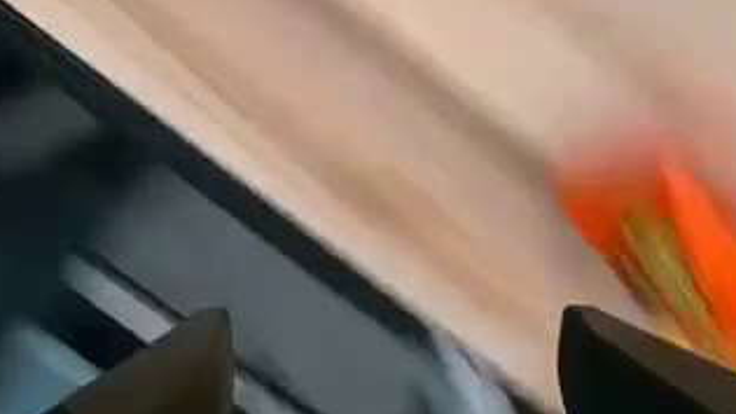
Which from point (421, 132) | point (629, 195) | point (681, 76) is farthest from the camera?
point (421, 132)

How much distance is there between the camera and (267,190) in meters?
0.295

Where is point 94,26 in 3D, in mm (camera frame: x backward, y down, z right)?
(-277, -67, -102)

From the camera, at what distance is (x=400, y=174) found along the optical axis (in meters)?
0.265

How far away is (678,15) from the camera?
0.648 feet

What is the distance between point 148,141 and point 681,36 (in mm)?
197

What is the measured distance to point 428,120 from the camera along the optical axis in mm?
247

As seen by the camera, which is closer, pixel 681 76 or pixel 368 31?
pixel 681 76

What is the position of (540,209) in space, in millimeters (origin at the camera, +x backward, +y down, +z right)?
(-251, 1, 56)

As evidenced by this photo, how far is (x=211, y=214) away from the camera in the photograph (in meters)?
0.315

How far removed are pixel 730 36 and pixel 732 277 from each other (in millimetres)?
67

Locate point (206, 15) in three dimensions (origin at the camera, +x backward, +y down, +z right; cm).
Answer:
(-25.4, -6.5, -5.5)

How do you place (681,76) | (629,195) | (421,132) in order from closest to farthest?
1. (681,76)
2. (629,195)
3. (421,132)

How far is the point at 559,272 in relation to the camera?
0.865ft

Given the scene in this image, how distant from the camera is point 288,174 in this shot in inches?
11.25

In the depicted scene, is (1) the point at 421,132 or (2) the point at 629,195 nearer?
(2) the point at 629,195

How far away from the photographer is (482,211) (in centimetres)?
26.1

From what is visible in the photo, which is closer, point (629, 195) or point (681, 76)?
point (681, 76)

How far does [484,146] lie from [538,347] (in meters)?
0.090

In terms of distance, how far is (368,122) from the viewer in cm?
25.6

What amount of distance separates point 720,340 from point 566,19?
0.338 ft

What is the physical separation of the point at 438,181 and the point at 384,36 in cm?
5.4

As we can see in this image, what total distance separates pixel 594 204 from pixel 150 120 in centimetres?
16.9
